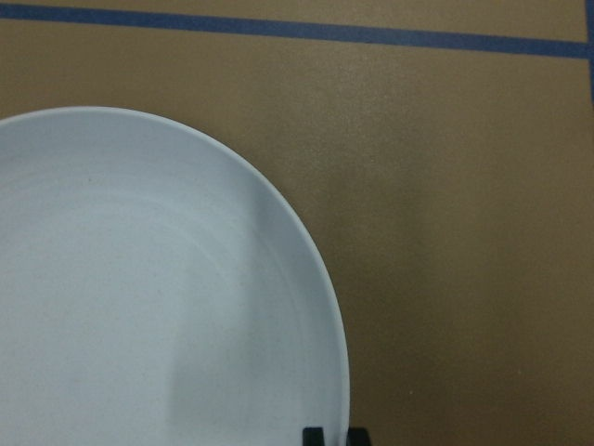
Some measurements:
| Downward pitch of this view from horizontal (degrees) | 74° |
